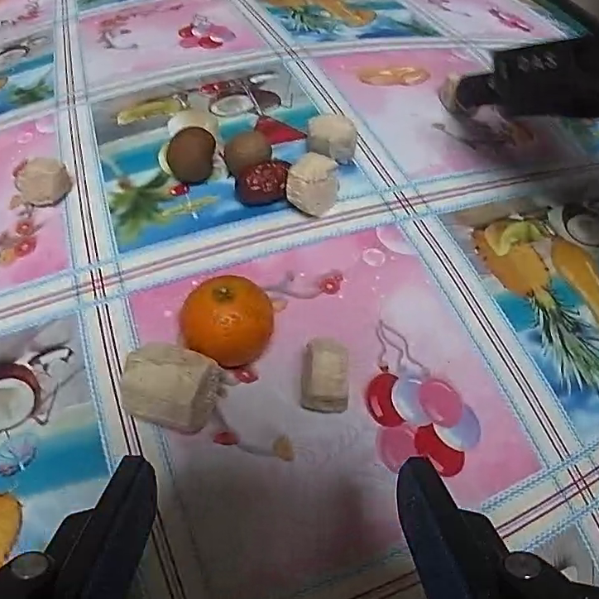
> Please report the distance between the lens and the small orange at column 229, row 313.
The estimated depth of the small orange at column 229, row 313 from the camera is 16.7 cm.
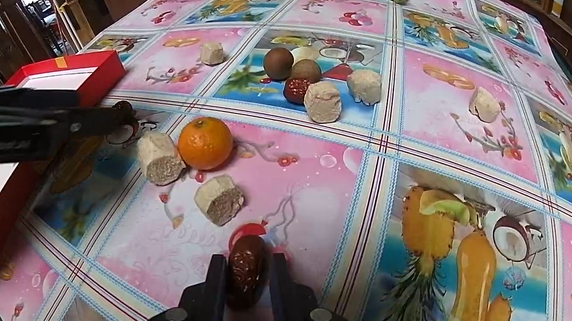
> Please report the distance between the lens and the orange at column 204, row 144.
The estimated depth of the orange at column 204, row 144 from the camera is 15.1 cm.
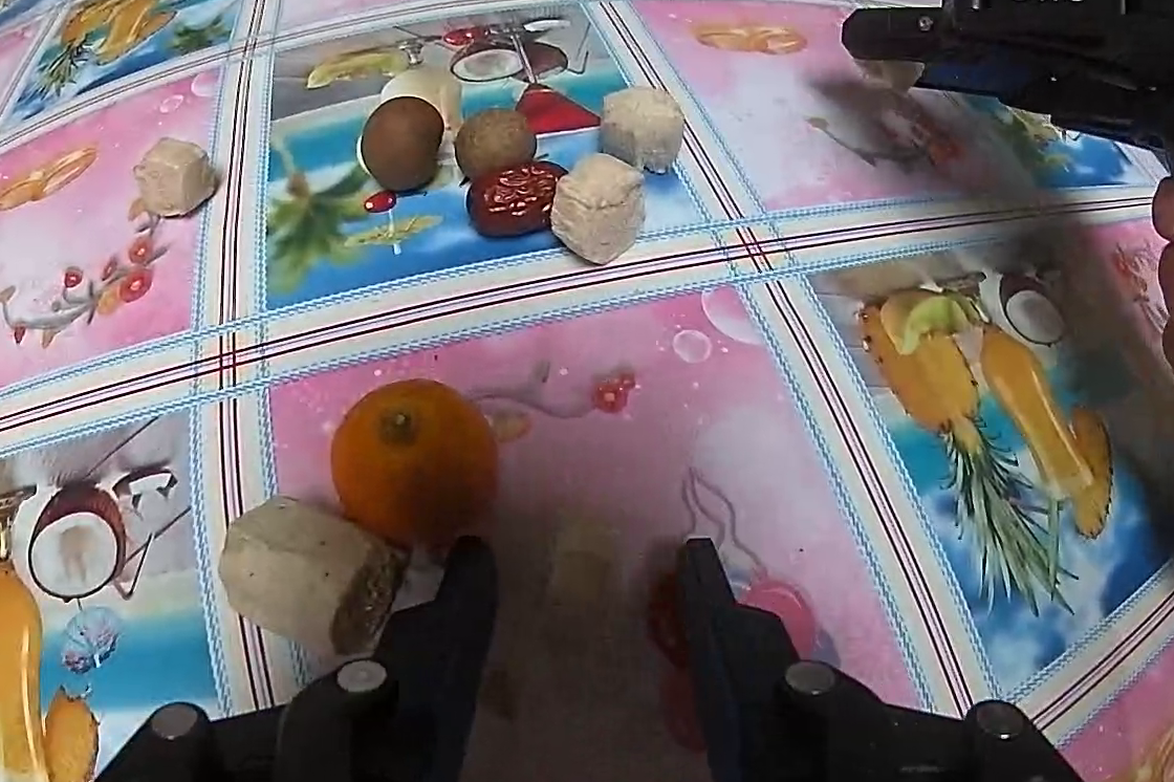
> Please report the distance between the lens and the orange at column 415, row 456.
The estimated depth of the orange at column 415, row 456 from the camera is 11.0 cm.
